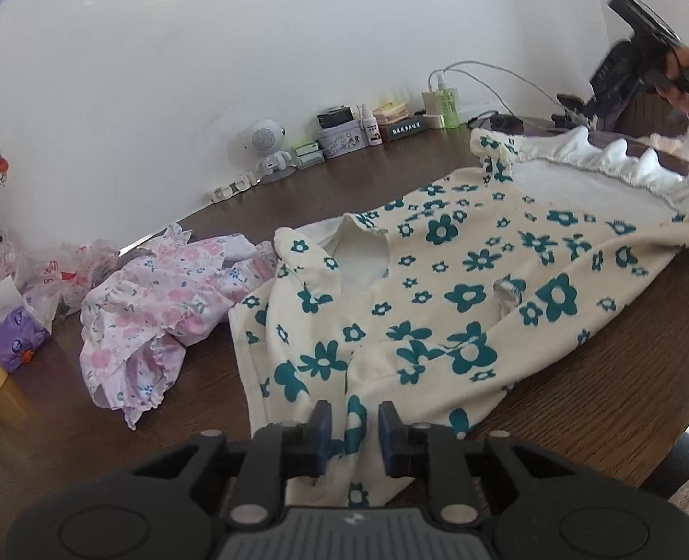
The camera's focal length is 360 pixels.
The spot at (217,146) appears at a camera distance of 72.0 cm.
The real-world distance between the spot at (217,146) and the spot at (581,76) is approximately 119.0 cm.
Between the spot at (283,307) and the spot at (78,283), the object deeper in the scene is the spot at (78,283).
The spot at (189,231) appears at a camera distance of 59.1 cm.
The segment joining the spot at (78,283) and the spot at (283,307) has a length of 54.5 cm.
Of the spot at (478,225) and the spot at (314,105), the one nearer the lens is the spot at (478,225).
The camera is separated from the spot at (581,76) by 89.5 cm.
